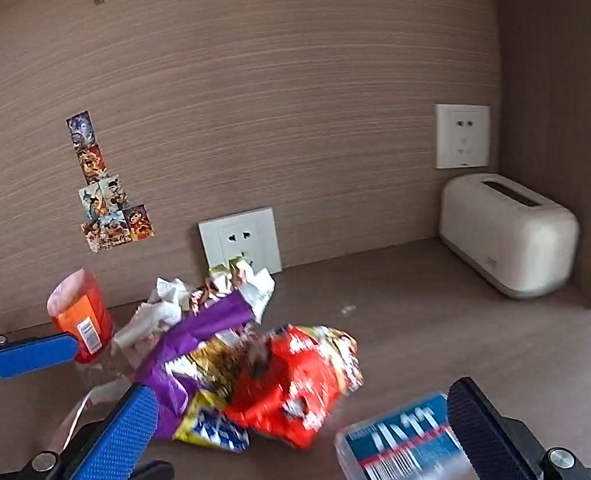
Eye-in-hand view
Which one is less deep in the scene, point <432, 20> or point <482, 359>?
=> It looks like point <482, 359> is nearer.
Please report the distance between the lens and point <565, 342>.
=> Estimated at 26 centimetres.
What's the range from the camera to point <549, 298>?
=> Close to 32 centimetres.
Please tell me the depth of point <192, 60> as seen from the camera.
=> Close to 33 centimetres.
i need the depth for point <13, 233>
=> It's roughly 34 centimetres from the lens.
